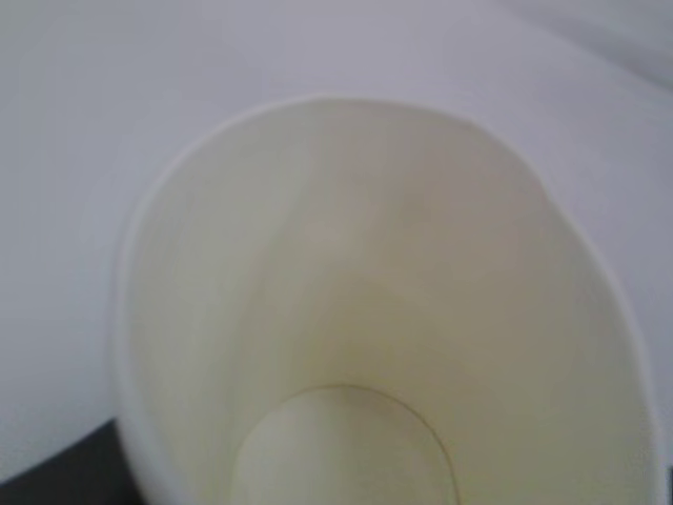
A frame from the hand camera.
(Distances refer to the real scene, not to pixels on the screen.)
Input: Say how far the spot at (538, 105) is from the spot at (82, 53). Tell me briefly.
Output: About 255 mm apart.
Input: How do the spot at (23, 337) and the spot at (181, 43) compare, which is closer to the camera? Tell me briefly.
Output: The spot at (23, 337), I think.
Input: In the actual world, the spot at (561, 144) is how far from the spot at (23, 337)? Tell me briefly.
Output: Roughly 255 mm.
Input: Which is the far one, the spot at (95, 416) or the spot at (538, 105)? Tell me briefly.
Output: The spot at (538, 105), it's more distant.
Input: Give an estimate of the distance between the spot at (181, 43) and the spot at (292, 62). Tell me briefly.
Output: approx 65 mm
